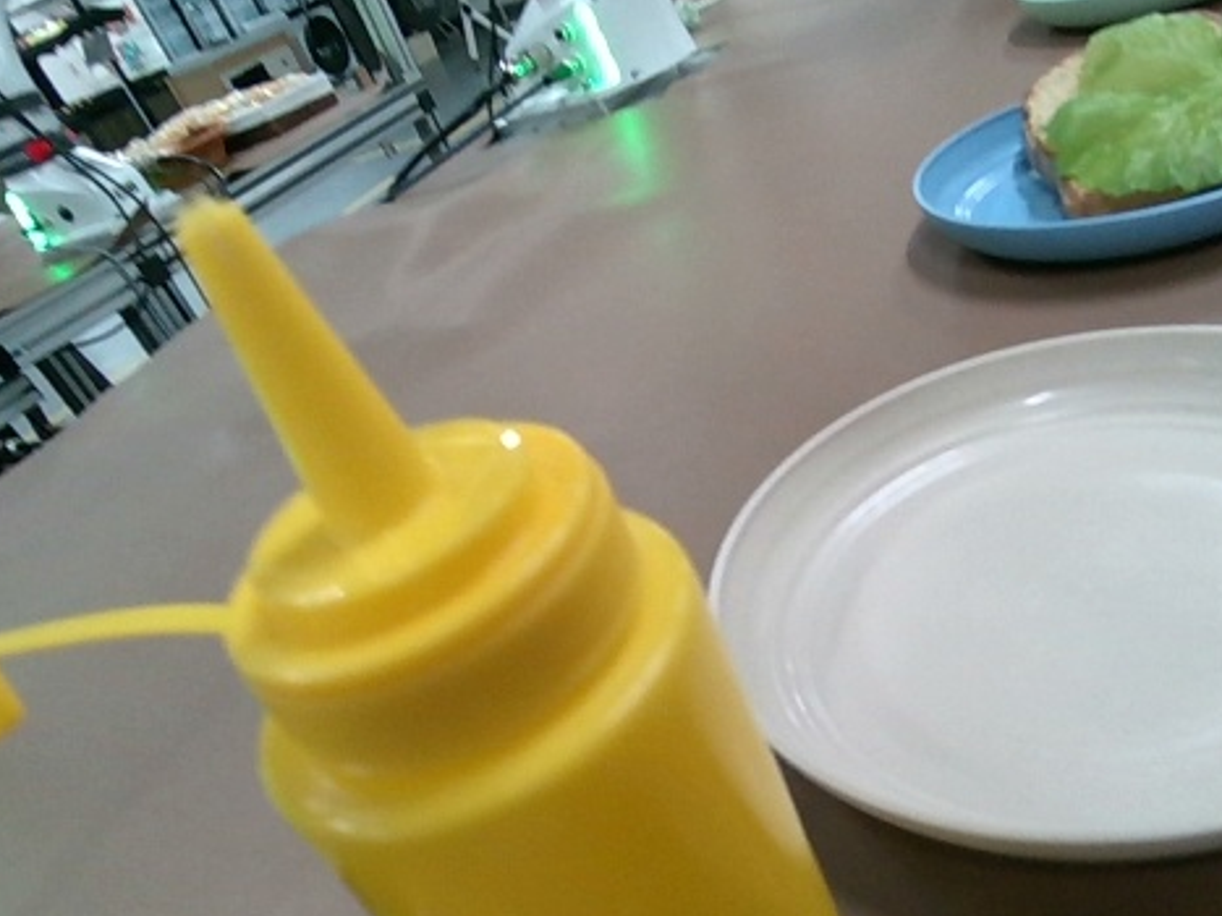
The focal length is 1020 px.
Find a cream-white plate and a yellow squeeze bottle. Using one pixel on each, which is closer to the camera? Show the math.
Cream-white plate: at (1139, 592), depth ≈ 26.5 cm
Yellow squeeze bottle: at (516, 744), depth ≈ 8.9 cm
Depths: 8.9 < 26.5
Closer: yellow squeeze bottle
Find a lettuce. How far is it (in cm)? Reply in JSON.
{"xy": [1178, 98], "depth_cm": 43.9}
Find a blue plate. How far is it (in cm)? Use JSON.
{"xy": [982, 194], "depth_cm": 51.1}
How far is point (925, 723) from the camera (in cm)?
25.1
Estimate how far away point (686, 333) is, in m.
0.51
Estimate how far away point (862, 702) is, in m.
0.26
